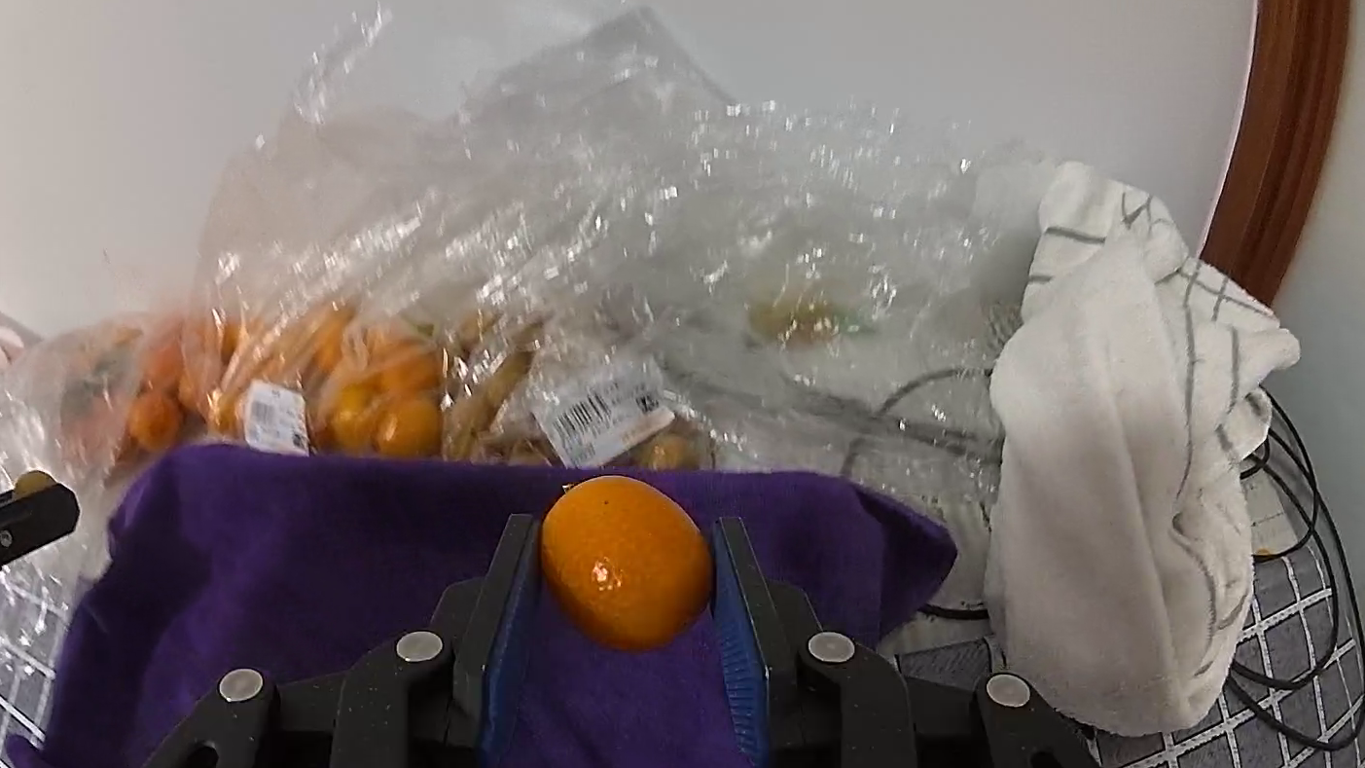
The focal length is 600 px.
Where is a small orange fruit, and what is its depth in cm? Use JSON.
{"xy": [626, 564], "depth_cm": 10.1}
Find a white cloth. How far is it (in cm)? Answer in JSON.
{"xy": [1129, 397], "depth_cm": 15.3}
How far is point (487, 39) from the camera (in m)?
0.257
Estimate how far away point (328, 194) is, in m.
0.275
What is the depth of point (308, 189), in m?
0.272
